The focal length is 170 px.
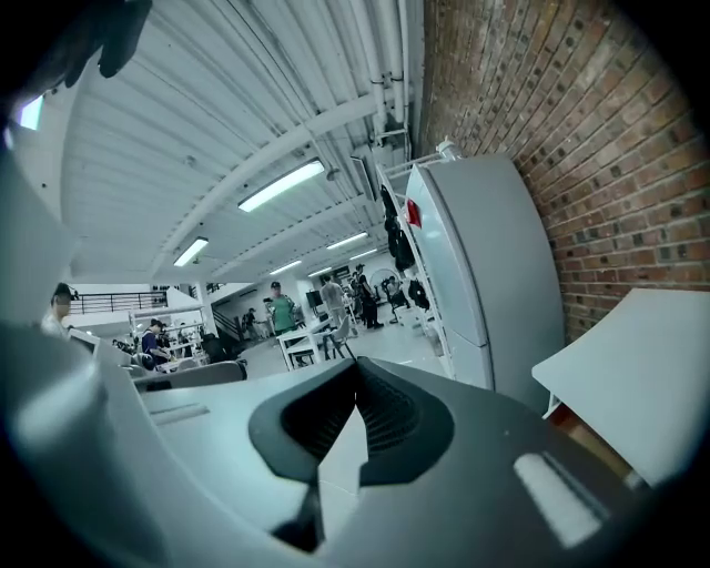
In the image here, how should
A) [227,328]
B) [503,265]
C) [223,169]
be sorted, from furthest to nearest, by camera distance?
[227,328], [223,169], [503,265]

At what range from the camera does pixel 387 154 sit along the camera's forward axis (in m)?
1.77

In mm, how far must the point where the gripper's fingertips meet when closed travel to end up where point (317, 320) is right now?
2436

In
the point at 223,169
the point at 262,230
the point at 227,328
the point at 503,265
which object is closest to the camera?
the point at 503,265

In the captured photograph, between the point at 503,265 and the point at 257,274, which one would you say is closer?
the point at 503,265

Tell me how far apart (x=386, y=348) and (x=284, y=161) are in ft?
9.99

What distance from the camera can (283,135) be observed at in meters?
1.38

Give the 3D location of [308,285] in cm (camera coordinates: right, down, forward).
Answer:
(-114.1, 19.1, 406.9)

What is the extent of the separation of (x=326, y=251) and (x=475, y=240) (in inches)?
139.28

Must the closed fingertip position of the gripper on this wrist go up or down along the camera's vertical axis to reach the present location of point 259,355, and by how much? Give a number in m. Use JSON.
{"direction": "down", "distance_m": 1.902}

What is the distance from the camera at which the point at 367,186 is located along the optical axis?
8.046 feet

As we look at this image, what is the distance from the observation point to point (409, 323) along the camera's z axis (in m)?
2.50

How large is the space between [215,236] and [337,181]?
8.305 feet

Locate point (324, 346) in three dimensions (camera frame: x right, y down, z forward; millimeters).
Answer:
(-407, 922, 2128)

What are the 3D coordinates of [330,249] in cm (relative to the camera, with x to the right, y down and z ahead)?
(-58.5, -68.2, 388.1)

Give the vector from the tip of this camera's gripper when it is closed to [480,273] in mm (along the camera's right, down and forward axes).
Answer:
(512, -71, 472)

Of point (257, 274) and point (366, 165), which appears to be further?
point (257, 274)

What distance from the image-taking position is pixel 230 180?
154.2cm

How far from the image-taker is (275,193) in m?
1.79

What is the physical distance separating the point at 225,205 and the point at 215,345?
3.33 m

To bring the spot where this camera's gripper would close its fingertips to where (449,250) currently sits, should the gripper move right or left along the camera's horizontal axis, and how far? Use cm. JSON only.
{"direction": "right", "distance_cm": 39.7}

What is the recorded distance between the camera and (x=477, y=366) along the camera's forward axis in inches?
24.18

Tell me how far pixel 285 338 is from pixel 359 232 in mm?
2817

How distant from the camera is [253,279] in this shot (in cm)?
392.7

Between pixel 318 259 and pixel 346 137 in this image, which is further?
pixel 318 259

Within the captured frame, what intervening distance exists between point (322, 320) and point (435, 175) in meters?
2.27

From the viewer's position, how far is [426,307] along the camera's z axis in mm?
1359
